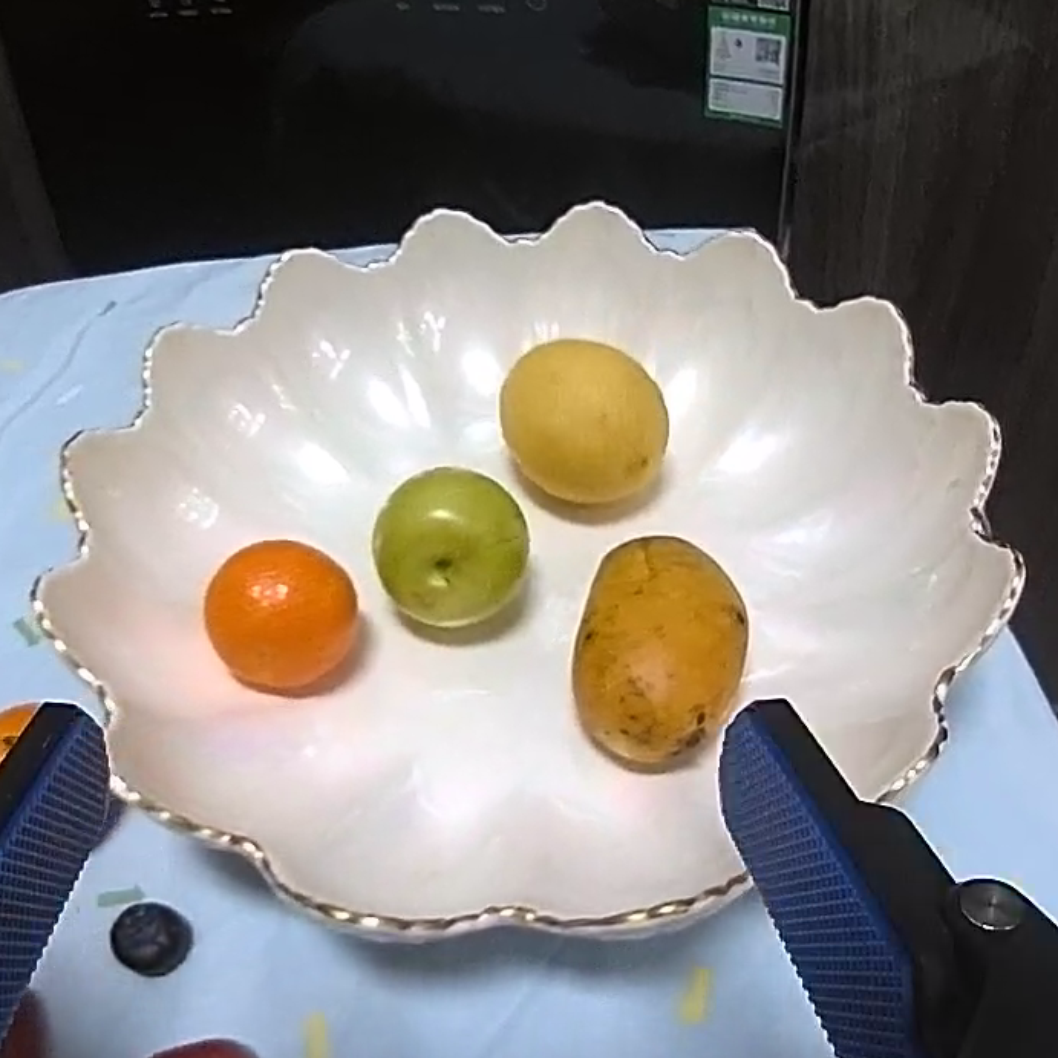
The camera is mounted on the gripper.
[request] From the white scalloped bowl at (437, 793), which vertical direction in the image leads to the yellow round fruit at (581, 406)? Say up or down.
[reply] up
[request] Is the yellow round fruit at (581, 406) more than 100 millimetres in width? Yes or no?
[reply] no
